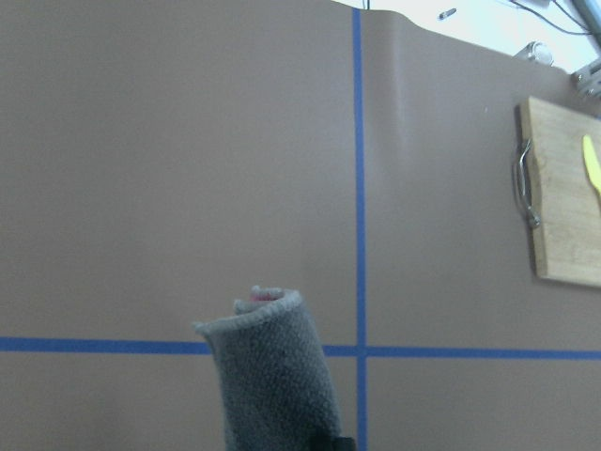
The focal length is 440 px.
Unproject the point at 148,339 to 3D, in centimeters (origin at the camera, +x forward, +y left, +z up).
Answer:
(37.4, 13.0, -9.6)

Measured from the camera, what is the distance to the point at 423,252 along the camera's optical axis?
52.0cm

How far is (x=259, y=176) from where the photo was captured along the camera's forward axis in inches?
18.16

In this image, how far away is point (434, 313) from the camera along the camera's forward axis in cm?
50.3

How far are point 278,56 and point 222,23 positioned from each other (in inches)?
2.82

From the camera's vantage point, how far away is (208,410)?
0.38 meters

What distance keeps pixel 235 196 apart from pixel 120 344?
17.3 centimetres

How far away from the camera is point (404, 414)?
18.00 inches

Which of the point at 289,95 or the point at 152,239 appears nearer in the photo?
the point at 152,239

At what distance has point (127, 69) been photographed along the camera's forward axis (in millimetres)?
432

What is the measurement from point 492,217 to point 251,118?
0.34 metres

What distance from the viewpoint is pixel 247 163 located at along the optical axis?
45.9cm

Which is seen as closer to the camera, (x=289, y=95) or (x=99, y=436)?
(x=99, y=436)

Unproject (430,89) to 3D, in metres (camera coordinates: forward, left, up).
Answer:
(0.568, -0.168, 0.180)

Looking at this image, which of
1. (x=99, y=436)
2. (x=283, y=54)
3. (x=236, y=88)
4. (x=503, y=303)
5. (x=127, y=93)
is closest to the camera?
(x=99, y=436)

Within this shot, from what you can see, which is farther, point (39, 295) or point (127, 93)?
point (127, 93)

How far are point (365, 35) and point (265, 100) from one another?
157mm

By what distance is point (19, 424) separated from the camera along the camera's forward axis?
0.33 m

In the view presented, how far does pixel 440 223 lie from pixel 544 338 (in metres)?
0.20

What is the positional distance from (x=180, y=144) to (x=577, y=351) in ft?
1.83

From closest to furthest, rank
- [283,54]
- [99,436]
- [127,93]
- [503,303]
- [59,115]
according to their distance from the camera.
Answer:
[99,436], [59,115], [127,93], [283,54], [503,303]

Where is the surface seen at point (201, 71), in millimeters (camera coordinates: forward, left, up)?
(463, 106, 166)

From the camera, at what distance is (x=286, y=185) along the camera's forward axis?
18.58 inches
